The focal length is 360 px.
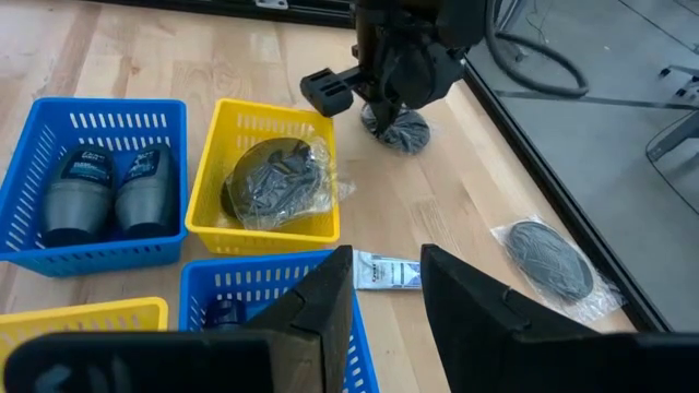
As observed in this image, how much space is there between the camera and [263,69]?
1.581 ft

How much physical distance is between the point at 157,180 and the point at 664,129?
3508 mm

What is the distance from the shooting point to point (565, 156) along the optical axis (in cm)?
211.2

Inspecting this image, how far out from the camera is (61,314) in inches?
7.57

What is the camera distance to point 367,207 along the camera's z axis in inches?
14.68

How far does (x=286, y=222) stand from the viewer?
0.287 meters

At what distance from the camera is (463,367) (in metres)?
0.075

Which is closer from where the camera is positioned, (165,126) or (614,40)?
(165,126)

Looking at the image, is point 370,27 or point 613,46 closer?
point 370,27

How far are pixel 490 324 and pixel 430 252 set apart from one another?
3.6cm

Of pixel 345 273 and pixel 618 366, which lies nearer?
pixel 618 366

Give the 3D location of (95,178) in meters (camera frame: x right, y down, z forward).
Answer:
(-0.200, -0.016, 0.275)

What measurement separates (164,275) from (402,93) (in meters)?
0.257

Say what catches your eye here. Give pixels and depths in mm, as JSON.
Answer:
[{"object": "similar grey packet", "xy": [276, 179], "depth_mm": 296}]

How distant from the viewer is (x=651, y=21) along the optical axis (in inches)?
158.71

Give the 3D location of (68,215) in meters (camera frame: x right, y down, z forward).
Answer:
(-0.198, 0.012, 0.246)

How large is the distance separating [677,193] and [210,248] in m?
2.821

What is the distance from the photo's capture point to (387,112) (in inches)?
15.67
